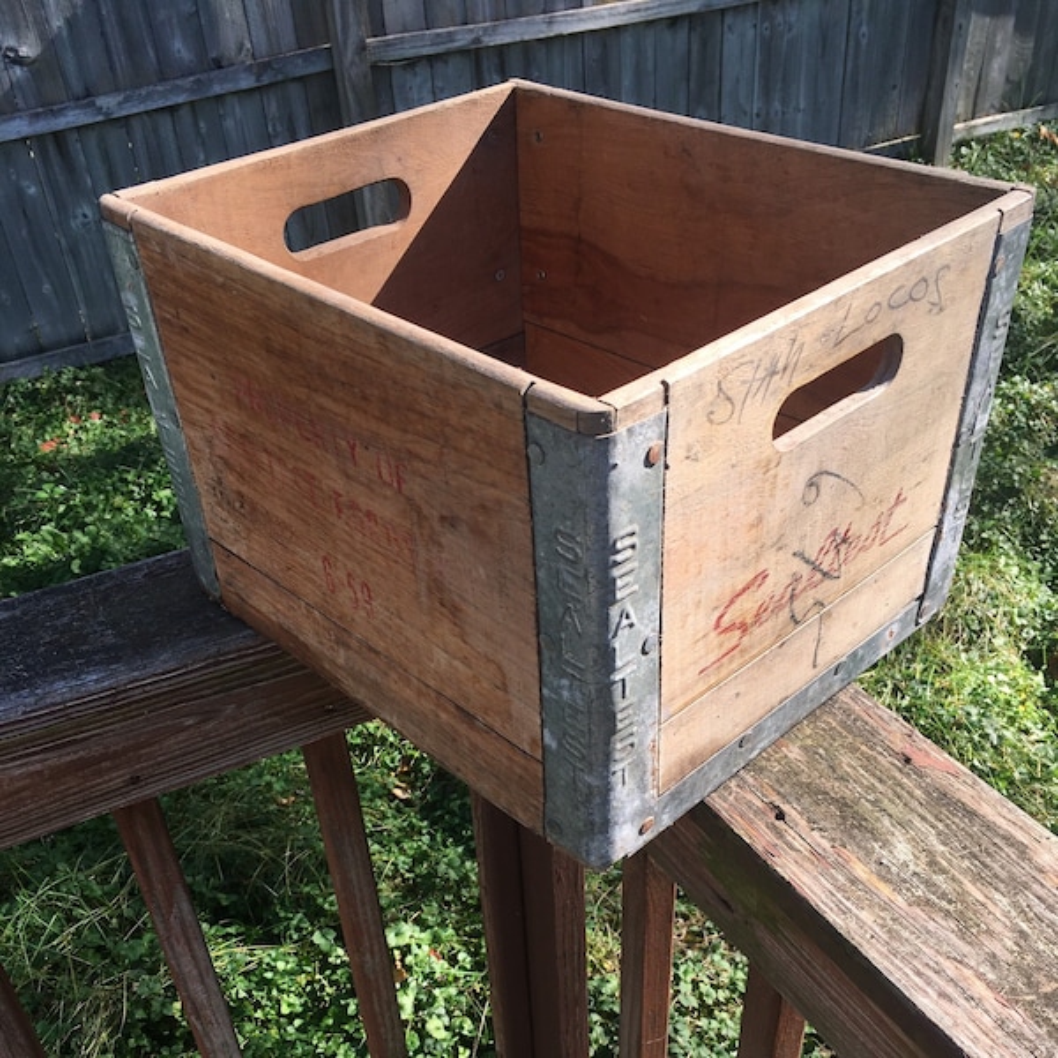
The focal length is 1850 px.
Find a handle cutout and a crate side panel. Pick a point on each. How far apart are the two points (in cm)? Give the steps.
Handle cutout: at (836, 392), depth ≈ 120.2 cm
Crate side panel: at (360, 473), depth ≈ 97.0 cm
Difference in the image plane ≈ 29.5 cm
Depth difference = 120.2 - 97.0 = 23.2 cm
Straight-line distance = √(difference in the image plane² + depth difference²) = √(29.5² + 23.2²) = 37.5 cm
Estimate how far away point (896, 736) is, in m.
0.98
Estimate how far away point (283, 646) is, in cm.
109.7
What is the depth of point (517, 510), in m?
0.89
